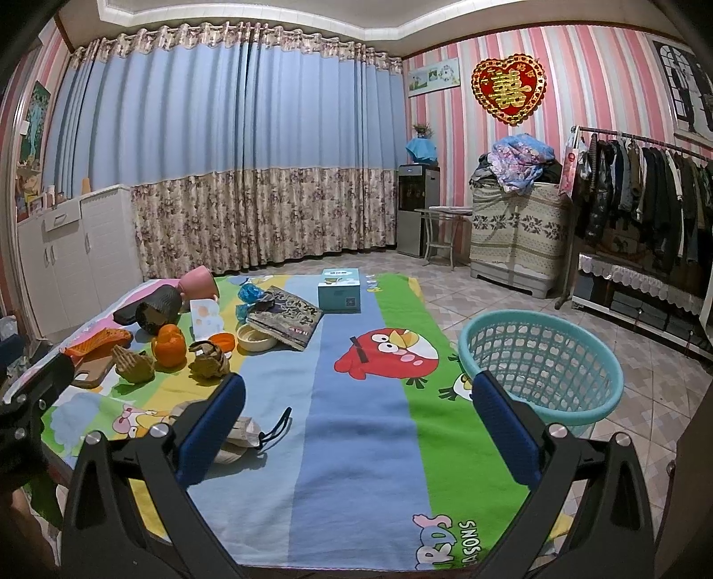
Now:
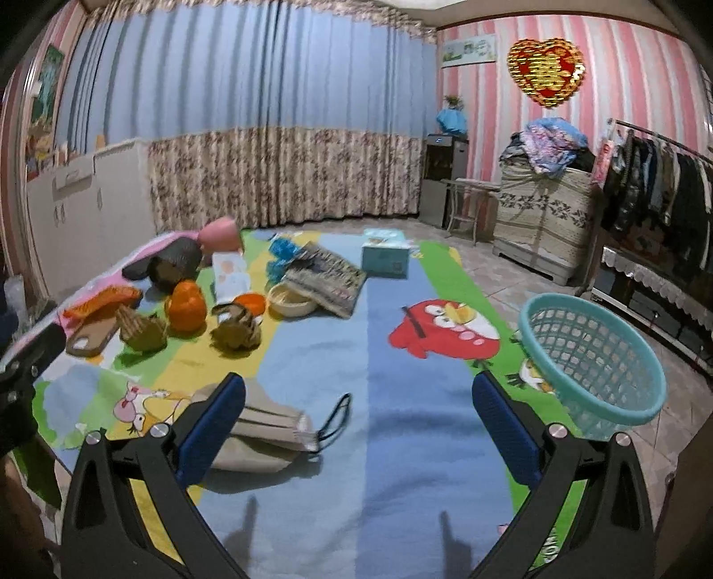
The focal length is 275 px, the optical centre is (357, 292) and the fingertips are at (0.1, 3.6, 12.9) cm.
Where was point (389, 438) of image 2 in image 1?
[323, 441]
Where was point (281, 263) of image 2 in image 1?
[246, 306]
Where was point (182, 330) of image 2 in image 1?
[166, 366]
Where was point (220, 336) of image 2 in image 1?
[196, 368]
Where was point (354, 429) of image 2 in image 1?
[294, 433]
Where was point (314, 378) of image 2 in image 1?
[268, 397]
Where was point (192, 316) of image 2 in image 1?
[174, 353]
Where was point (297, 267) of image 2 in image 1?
[259, 309]
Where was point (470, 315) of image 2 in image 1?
[413, 339]
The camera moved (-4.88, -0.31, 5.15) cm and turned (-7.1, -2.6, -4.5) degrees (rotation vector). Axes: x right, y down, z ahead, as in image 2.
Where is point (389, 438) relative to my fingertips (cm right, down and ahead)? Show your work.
Same point in image 1: (323, 441)
Lens distortion: too large to triangulate
Depth by eye: about 16.4 cm
Right of the camera: about 2.1 cm
Down from the camera: about 9.8 cm
Offset = (right, down, depth) - fingertips = (2.1, 9.8, 16.4) - (0.1, 3.6, 12.9) = (2.0, 6.2, 3.5) cm
Between the fingers? no
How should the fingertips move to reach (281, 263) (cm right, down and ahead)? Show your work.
Same point in image 1: (246, 306)
Lens distortion: too large to triangulate
Depth by eye: about 36.0 cm
Right of the camera: about -10.2 cm
Down from the camera: about -3.9 cm
Offset = (right, down, depth) - fingertips = (-10.2, -3.9, 36.0) - (0.1, 3.6, 12.9) = (-10.3, -7.5, 23.1) cm
Between the fingers? no
